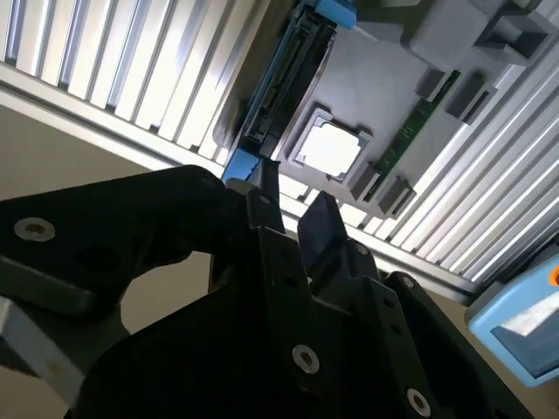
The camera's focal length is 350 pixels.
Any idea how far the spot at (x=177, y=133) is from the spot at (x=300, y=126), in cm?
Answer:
11.7cm
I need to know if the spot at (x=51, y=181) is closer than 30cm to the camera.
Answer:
no
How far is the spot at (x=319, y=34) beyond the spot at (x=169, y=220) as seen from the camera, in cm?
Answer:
5.1cm
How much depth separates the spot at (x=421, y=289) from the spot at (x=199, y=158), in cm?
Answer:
22.9cm
